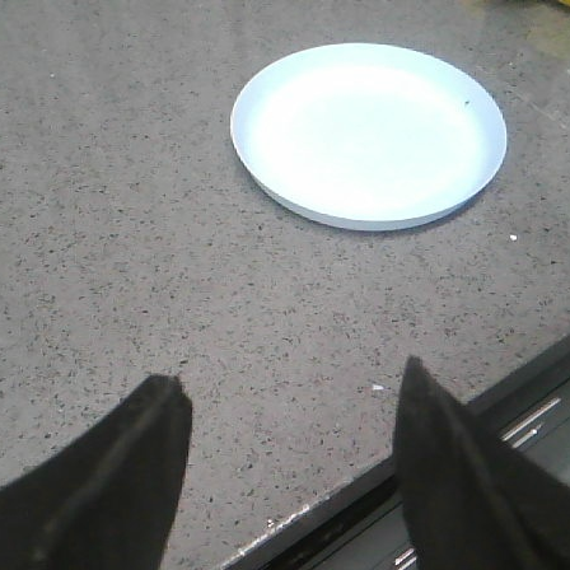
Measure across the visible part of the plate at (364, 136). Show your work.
Real span ~ 18.2 cm
Edge pixels: (232, 136), (505, 136)
Span in pixels = 505 - 232 = 273 px
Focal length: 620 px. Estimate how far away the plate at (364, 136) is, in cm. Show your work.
Depth = focal length * real span / span in pixels = 620 * 18.2 / 273 = 41.3 cm
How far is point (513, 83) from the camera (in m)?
0.485
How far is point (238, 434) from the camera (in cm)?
30.6
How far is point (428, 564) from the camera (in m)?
0.101
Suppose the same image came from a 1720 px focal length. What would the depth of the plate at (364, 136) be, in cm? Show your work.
Depth = focal length * real span / span in pixels = 1720 * 18.2 / 273 = 114.7 cm
